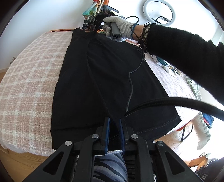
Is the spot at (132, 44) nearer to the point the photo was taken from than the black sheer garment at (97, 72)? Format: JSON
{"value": false}
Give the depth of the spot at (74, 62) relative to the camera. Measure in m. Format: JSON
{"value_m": 0.186}
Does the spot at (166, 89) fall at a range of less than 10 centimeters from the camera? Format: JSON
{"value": false}
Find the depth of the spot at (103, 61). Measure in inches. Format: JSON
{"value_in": 8.9}
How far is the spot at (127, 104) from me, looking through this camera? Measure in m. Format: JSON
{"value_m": 0.170}
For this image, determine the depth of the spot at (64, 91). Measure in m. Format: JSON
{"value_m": 0.139}
